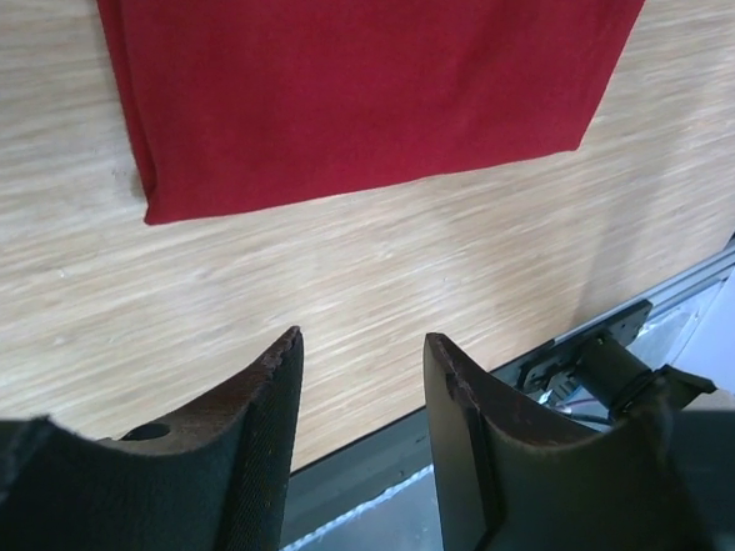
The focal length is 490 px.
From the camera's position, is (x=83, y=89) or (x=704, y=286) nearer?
(x=83, y=89)

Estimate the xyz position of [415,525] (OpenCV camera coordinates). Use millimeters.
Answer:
(58, 303, 591)

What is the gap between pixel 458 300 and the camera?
36.2 centimetres

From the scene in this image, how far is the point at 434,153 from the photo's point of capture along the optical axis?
0.835 ft

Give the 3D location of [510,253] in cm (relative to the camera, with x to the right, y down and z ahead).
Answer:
(10.6, -1.7, 36.0)

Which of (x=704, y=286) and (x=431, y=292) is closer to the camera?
(x=431, y=292)

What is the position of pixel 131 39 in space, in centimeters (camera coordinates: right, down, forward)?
(-7.7, -7.7, 16.0)

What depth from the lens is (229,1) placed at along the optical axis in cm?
16.6

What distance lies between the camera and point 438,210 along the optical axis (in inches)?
11.55

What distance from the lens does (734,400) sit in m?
0.408

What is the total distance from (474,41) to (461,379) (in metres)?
0.182

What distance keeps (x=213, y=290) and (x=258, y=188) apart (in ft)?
0.199

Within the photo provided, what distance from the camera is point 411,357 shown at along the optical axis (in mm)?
376

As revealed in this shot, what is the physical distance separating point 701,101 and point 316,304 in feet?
1.112

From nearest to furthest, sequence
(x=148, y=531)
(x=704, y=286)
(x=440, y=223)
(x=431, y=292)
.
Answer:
(x=148, y=531), (x=440, y=223), (x=431, y=292), (x=704, y=286)

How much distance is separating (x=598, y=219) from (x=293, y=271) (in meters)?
0.270

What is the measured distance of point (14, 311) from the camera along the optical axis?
20.0 centimetres

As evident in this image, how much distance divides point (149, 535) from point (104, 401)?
0.766 ft

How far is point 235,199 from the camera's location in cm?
21.5

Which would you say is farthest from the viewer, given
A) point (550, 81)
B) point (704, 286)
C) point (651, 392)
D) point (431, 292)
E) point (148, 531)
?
point (704, 286)

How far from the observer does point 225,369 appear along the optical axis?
0.281 meters

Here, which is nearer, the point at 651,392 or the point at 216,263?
the point at 216,263

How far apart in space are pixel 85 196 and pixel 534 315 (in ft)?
1.203
